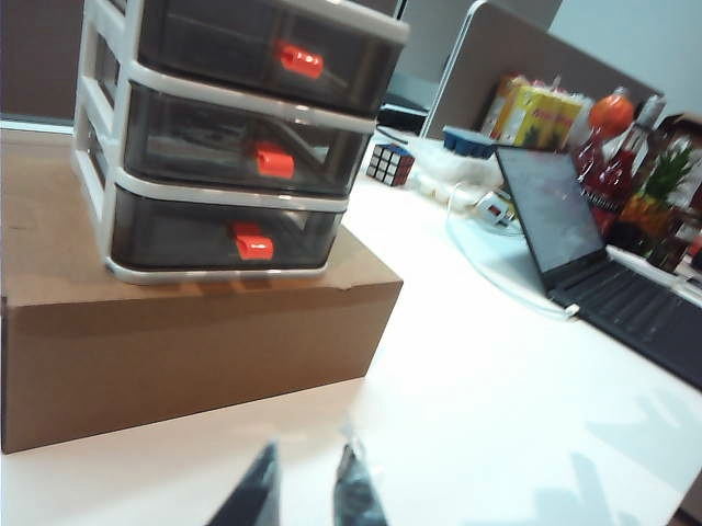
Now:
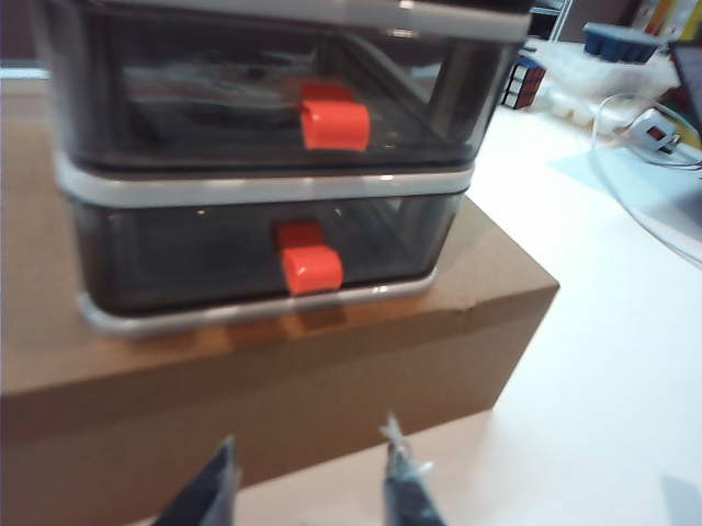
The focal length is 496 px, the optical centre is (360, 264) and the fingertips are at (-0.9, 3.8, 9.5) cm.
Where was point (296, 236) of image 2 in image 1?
[245, 230]
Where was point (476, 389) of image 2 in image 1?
[354, 354]
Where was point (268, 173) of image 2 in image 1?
[235, 189]
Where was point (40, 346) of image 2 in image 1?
[85, 283]
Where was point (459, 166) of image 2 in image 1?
[341, 197]
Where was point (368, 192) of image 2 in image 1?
[290, 206]
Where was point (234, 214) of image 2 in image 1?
[210, 213]
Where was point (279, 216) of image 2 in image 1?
[234, 219]
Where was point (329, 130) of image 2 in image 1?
[273, 167]
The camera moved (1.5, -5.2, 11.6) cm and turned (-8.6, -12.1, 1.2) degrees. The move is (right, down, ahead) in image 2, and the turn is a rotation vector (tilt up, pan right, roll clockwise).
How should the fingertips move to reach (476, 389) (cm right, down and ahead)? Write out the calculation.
Same point in image 1: (354, 354)
Lens distortion: small
Corrected for the turn = (354, 354) rotated by (8.6, 12.1, -1.2) degrees = (461, 278)
Shift in y = 278 - 389 = -111 px
Pixels from centre = 278 - 264 = 14 px
Depth = (focal length × move down - pixels from centre × move ahead) / shift = (496 × (-5.2) - 14 × 11.6) / (-111) = (-2579.2 - 162.4) / (-111) = -2741.6 / (-111) = 24.7 cm
Right of the camera = (x - centre x) × depth / focal length = (476 - 360) × 24.7 / 496 = 5.8 cm
Down from the camera = (y - centre y) × depth / focal length = (389 - 264) × 24.7 / 496 = 6.2 cm
Offset = (right, down, depth) - fingertips = (5.8, 6.2, 24.7) - (-0.9, 3.8, 9.5) = (6.7, 2.4, 15.2) cm
Is that point where the fingertips would close? no
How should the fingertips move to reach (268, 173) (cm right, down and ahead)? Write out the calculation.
Same point in image 1: (235, 189)
Lens distortion: small
Corrected for the turn = (235, 189) rotated by (8.6, 12.1, -1.2) degrees = (338, 115)
Shift in x = 338 - 268 = 70 px
Pixels from centre = 338 - 360 = -22 px
Depth = (focal length × move right - pixels from centre × move ahead) / shift = (496 × 1.5 - (-22) × 11.6) / 70 = (744 - (-255.2)) / 70 = 999.2 / 70 = 14.3 cm
Right of the camera = (x - centre x) × depth / focal length = (268 - 360) × 14.3 / 496 = -2.7 cm
Down from the camera = (y - centre y) × depth / focal length = (173 - 264) × 14.3 / 496 = -2.6 cm
Offset = (right, down, depth) - fingertips = (-2.7, -2.6, 14.3) - (-0.9, 3.8, 9.5) = (-1.8, -6.4, 4.8) cm
Is that point where the fingertips would close? no
